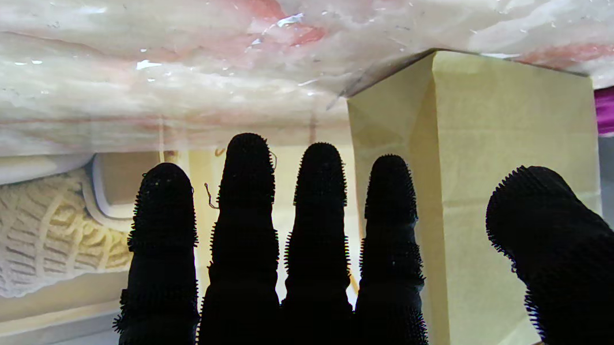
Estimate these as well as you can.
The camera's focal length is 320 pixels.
Query: I'd like the distance from the camera to point column 289, row 149. Report lengths in inches.
Result: 23.7 in, roughly.
Query: How far does point column 11, row 12 lie from the point of view of this shot, in inches?
Result: 5.5 in, roughly.
Query: Can you tell how far point column 572, row 76 is from the camera, in inches?
Result: It's about 11.3 in away.
Query: Depth reading at point column 561, row 69, in inches?
Result: Somewhere near 10.8 in.
